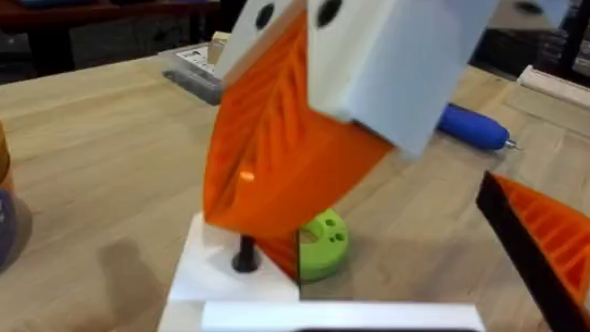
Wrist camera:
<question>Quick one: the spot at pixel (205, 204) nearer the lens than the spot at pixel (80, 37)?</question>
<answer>yes</answer>
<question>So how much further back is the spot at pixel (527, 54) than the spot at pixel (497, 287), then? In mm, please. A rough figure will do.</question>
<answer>1318 mm</answer>
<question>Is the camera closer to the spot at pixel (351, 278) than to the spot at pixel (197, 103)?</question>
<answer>yes</answer>
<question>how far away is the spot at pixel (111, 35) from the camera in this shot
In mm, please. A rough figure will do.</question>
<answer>2455 mm</answer>
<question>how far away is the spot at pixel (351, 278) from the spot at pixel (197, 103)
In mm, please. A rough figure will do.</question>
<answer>334 mm</answer>
